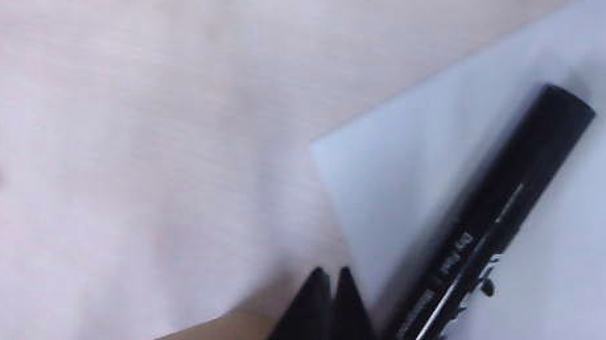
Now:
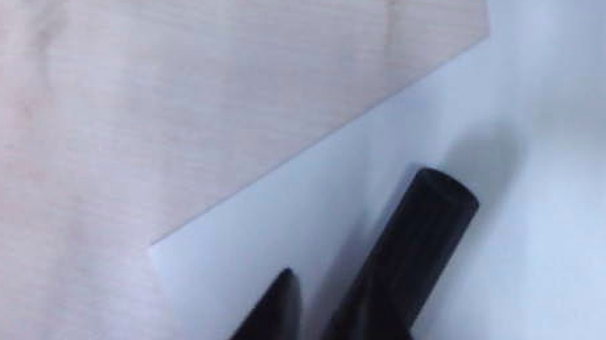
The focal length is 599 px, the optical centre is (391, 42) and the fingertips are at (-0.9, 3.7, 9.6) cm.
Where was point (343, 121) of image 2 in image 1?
[479, 48]
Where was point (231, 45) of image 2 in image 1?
out of view
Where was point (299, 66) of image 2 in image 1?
[442, 3]
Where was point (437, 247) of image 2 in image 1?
[556, 147]
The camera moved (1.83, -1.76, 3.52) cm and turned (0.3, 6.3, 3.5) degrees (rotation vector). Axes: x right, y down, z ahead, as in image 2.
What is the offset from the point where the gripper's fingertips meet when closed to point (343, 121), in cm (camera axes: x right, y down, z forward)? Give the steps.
Match in image 1: (479, 48)
Lens distortion: small
Corrected for the turn = (479, 48) rotated by (-0.3, -6.3, -3.5) degrees = (413, 48)
Disparity in y = 48 - 121 = -73 px
Pixels from centre = 48 - 42 = 6 px
Depth = (focal length × move down - pixels from centre × move ahead) / disparity = (599 × (-1.76) - 6 × 3.52) / (-73) = (-1054.24 - 21.12) / (-73) = -1075.36 / (-73) = 14.7 cm
Right of the camera = (x - centre x) × depth / focal length = (343 - 391) × 14.7 / 599 = -1.2 cm
Down from the camera = (y - centre y) × depth / focal length = (121 - 42) × 14.7 / 599 = 1.9 cm
Offset = (right, down, depth) - fingertips = (-1.2, 1.9, 14.7) - (-0.9, 3.7, 9.6) = (-0.3, -1.8, 5.1) cm
Between the fingers? no
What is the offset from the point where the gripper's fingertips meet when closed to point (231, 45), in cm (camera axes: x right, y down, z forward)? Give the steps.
Match in image 1: out of view, so can't triangulate
Depth ≈ 15.8 cm
Right of the camera = (x - centre x) × depth / focal length = (231 - 391) × 15.8 / 599 = -4.2 cm
Down from the camera = (y - centre y) × depth / focal length = (45 - 42) × 15.8 / 599 = 0.1 cm
Offset = (right, down, depth) - fingertips = (-4.2, 0.1, 15.8) - (-0.9, 3.7, 9.6) = (-3.3, -3.6, 6.2) cm
Between the fingers? no
